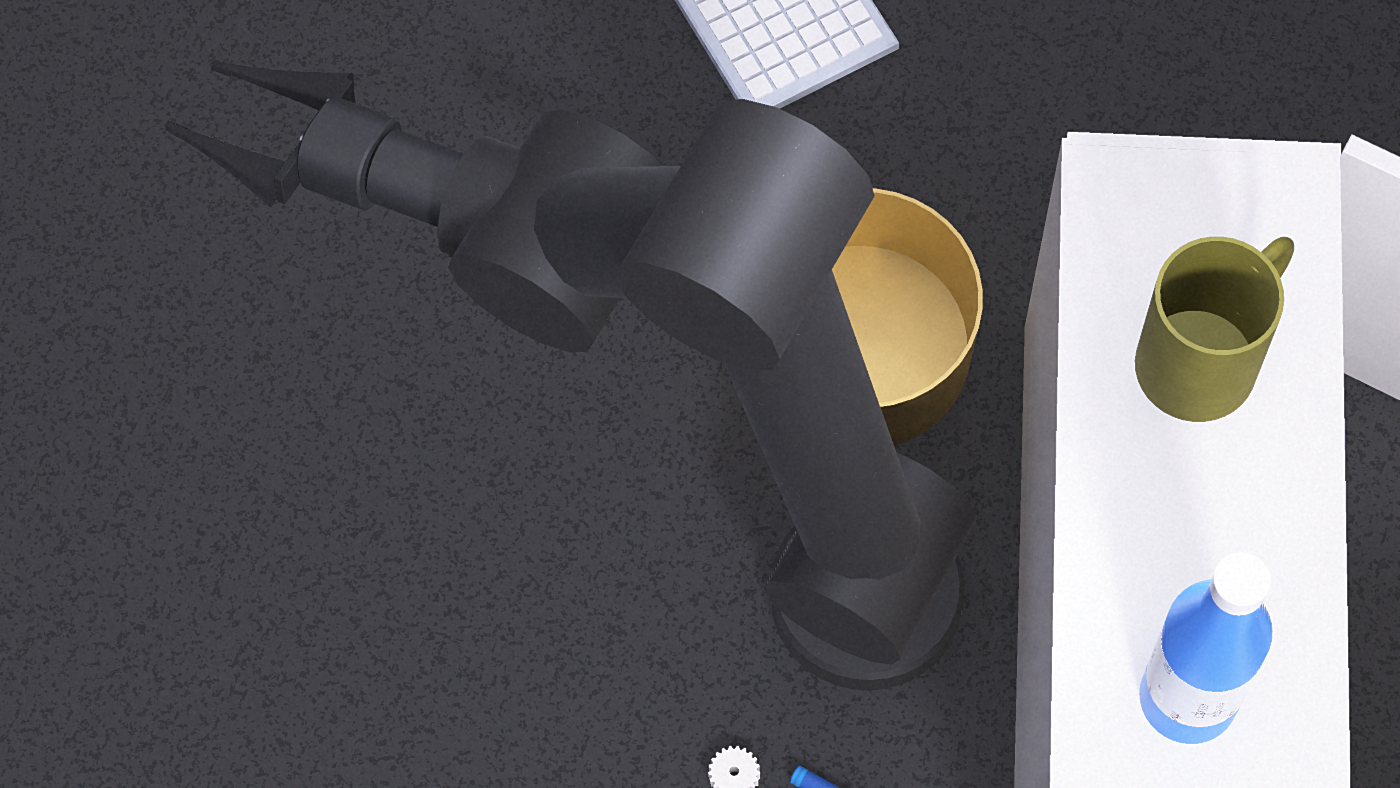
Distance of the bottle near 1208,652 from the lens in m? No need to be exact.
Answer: 1.8
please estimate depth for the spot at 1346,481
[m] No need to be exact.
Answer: 2.3
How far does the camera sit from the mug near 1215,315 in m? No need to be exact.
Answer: 2.0
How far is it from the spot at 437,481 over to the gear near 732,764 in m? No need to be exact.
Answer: 0.3
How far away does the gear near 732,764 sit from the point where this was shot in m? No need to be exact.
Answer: 2.2
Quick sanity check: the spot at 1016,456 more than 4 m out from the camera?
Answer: No
